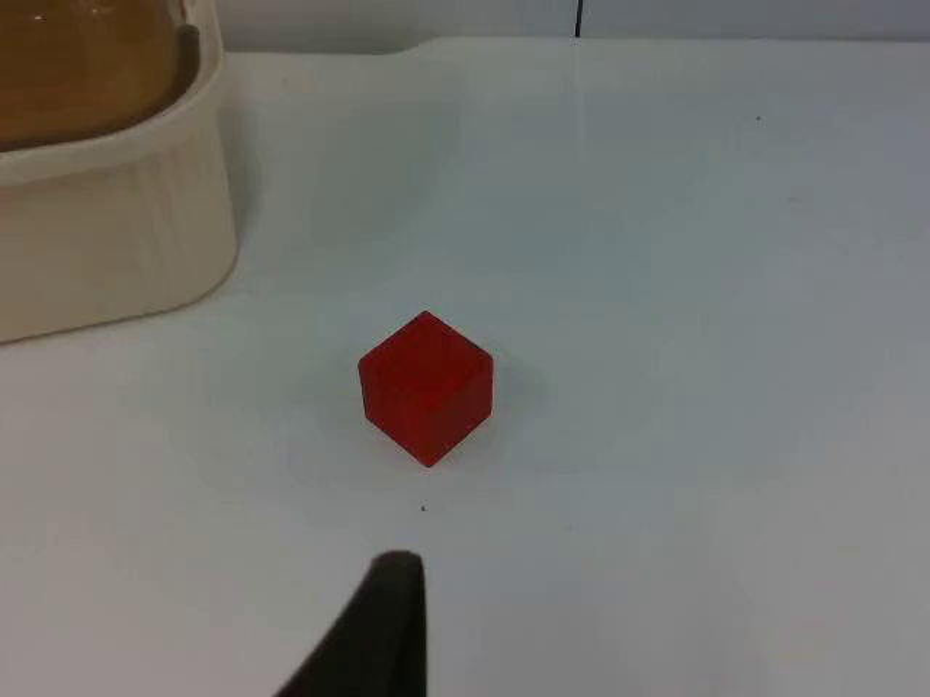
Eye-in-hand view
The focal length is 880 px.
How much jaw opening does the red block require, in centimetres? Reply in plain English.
My estimate is 6.6 cm.
